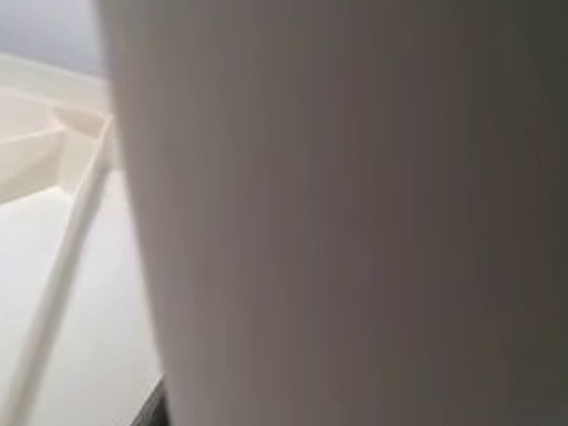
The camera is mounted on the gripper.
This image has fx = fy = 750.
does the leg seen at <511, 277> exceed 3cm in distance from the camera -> yes
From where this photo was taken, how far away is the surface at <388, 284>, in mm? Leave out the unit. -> 50
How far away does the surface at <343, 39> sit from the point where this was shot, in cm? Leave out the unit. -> 4.7
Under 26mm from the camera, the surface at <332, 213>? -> no
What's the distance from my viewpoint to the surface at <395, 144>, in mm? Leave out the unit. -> 47
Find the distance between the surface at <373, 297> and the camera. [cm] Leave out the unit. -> 5.1
